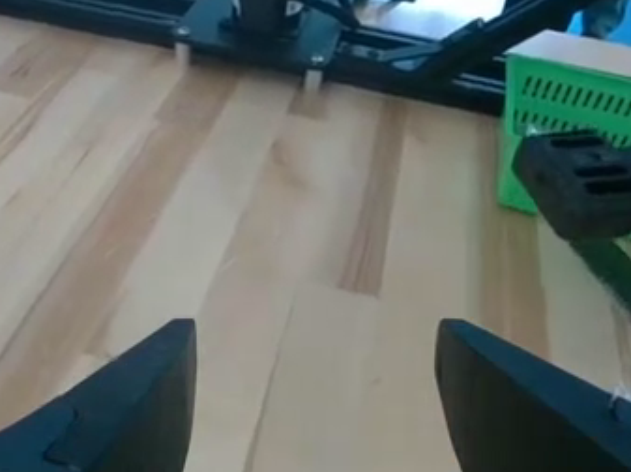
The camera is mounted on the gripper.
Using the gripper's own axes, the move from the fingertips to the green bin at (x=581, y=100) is 21cm to the right, 0cm up and 34cm forward.
